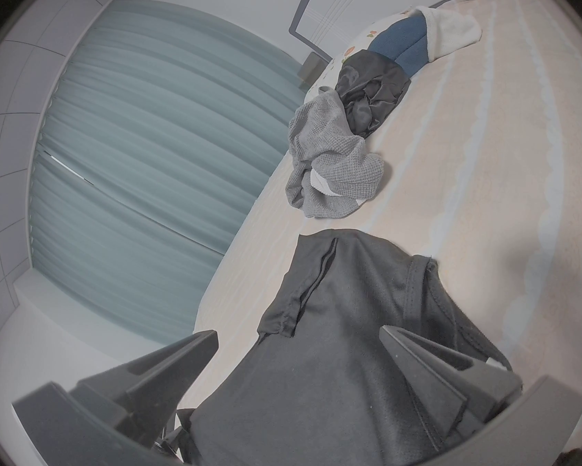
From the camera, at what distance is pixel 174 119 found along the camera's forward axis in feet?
3.493

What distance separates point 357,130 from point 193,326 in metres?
2.309

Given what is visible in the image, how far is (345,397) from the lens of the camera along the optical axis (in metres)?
0.102

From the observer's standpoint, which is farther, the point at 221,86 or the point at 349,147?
the point at 221,86

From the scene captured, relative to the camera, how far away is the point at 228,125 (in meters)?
1.187

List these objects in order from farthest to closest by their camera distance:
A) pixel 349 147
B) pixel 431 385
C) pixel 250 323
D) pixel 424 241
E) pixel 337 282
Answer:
pixel 250 323
pixel 349 147
pixel 337 282
pixel 424 241
pixel 431 385

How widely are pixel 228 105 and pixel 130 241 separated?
1.429m

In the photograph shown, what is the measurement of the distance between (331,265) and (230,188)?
1333mm

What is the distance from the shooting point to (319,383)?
0.128 meters

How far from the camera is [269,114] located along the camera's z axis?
123.6 centimetres

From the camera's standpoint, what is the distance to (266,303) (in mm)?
296

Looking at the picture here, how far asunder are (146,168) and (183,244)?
701 mm

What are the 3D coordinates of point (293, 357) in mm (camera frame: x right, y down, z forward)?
(2, 137, 171)

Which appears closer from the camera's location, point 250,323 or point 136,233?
point 250,323

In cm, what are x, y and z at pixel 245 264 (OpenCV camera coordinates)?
(-14.1, 9.8, 54.1)

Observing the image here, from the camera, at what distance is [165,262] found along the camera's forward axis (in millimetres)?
1430

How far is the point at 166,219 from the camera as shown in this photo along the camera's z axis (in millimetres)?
1308

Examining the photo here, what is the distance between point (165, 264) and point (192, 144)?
107.5 centimetres

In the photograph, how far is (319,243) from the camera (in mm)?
229

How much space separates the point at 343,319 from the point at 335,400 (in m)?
0.070

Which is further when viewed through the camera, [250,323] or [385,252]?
[250,323]

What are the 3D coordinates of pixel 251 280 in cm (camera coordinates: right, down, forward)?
(-9.8, 11.7, 42.4)

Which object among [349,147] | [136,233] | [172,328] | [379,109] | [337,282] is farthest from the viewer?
[172,328]
